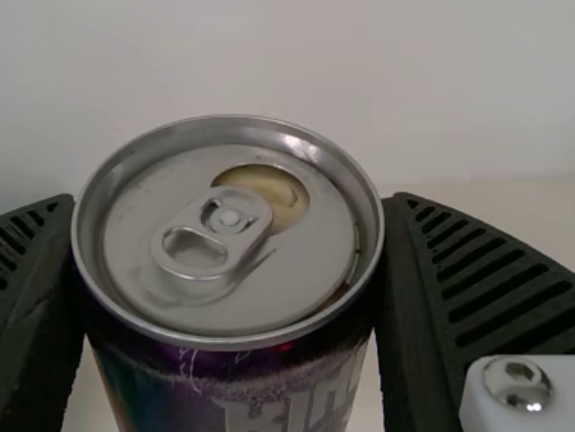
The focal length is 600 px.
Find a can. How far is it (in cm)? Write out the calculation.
Pixel: (228, 230)
Edges: (85, 324), (370, 324)
Size in pixels = 370 − 85 = 285 px
Real size ≈ 5.0 cm
Depth = focal length × real size / size in pixels = 600 × 5.0 / 285 = 10.5 cm
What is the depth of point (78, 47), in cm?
34.8
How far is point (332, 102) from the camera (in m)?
0.394
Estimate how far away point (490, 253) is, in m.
0.099
